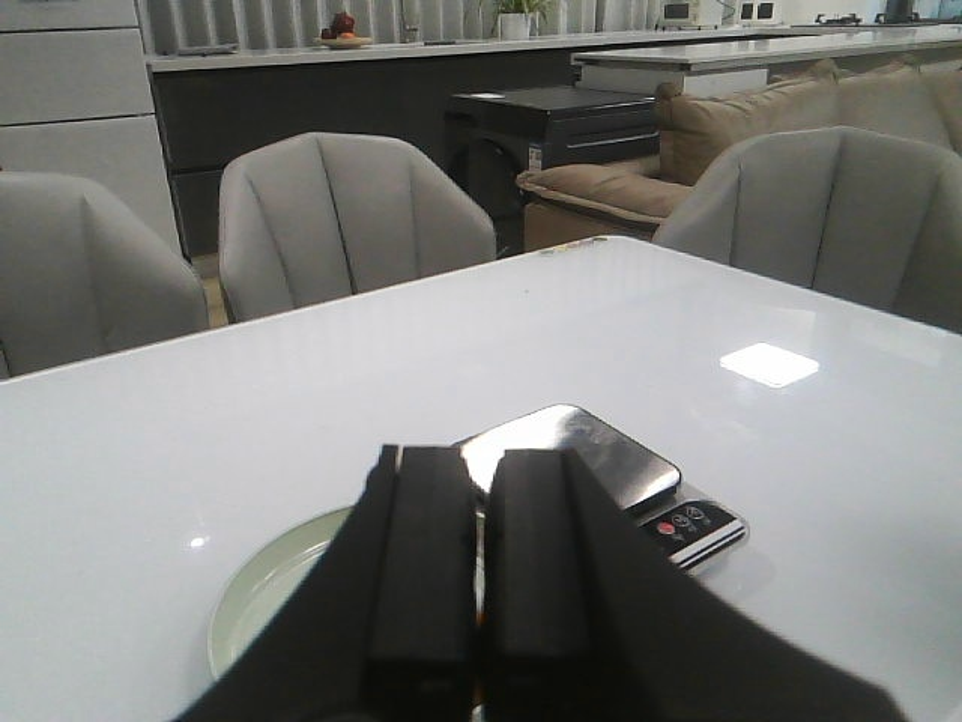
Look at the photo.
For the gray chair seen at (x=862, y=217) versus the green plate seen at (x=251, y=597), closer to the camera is the green plate.
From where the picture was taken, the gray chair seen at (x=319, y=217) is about 126.8 centimeters away.
